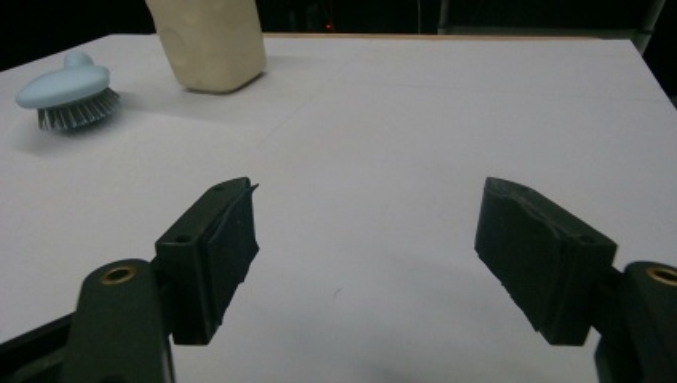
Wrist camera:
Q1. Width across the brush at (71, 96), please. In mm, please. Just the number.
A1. 52

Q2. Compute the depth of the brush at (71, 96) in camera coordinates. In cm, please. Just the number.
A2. 28.1

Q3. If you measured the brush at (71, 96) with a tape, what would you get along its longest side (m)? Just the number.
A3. 0.078

